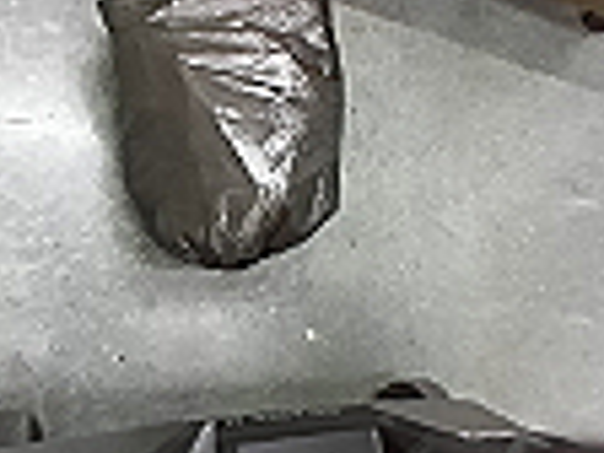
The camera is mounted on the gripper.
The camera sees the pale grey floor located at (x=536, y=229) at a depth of 112.7 centimetres.
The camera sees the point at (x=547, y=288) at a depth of 112.0 centimetres.
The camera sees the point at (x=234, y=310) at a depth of 74.2 centimetres.
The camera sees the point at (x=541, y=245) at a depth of 112.9 centimetres.
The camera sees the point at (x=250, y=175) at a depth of 53.7 centimetres.
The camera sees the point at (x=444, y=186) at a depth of 99.6 centimetres.
